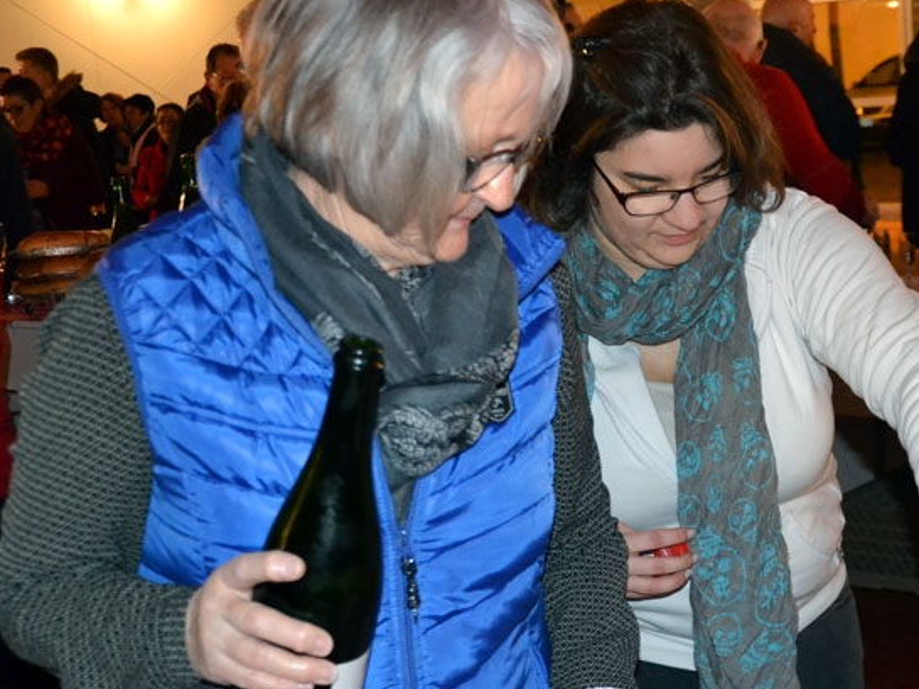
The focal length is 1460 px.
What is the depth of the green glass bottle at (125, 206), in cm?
469.5
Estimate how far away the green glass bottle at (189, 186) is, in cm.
455.5
